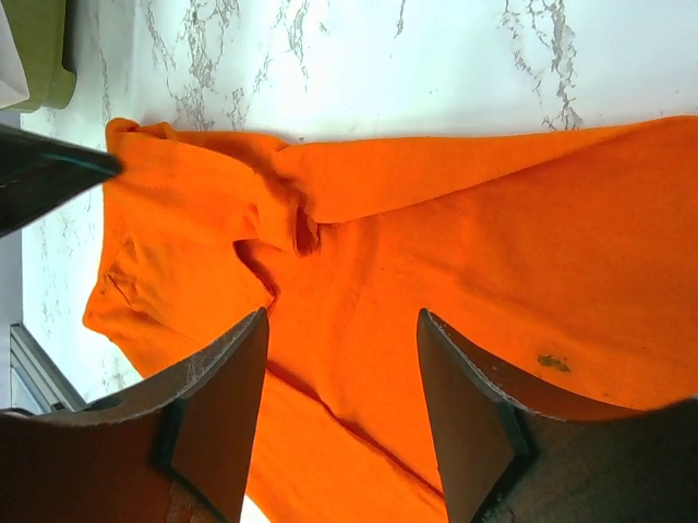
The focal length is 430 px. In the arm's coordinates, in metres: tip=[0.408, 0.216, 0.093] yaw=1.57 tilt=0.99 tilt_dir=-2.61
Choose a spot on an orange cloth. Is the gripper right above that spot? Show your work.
Orange cloth: at (549, 244)
Spot straight below the gripper: (438, 296)
Offset right in the image ≈ 0.051 m
Offset up in the image ≈ 0.026 m
Image right, in the arm's axes = (cos(yaw), sin(yaw)) = (cos(1.57), sin(1.57)) = (0.001, 1.000)
Image up, in the arm's axes = (-sin(yaw), cos(yaw)) = (-1.000, 0.001)
Move = offset right × image right + offset up × image up = 0.051 × (0.001, 1.000) + 0.026 × (-1.000, 0.001) = (-0.026, 0.051) m
Target = tip + move = (0.408, 0.216) + (-0.026, 0.051) = (0.382, 0.267) m
Length of the move = √((-0.026)² + 0.051²) = 0.057 m
Lined up (within 0.02 m)? 0.057 ≥ 0.02, so no
